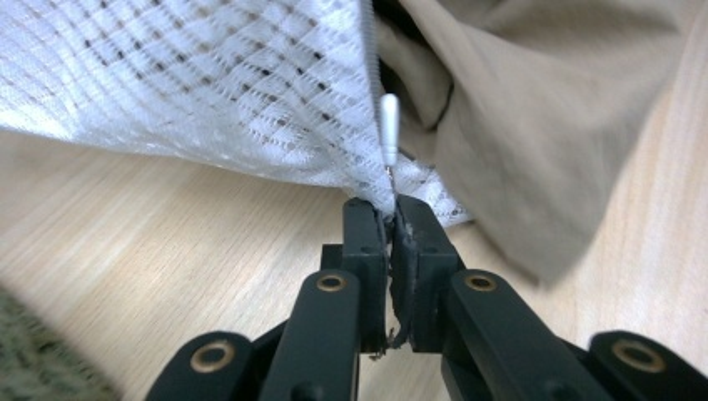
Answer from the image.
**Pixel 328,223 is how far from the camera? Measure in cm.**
roughly 12.5cm

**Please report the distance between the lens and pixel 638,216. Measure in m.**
roughly 0.121m

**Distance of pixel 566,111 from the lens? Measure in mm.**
roughly 135mm

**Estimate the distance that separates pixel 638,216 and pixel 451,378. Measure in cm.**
roughly 9.7cm

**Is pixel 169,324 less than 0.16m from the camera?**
yes

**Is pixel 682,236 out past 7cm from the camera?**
yes

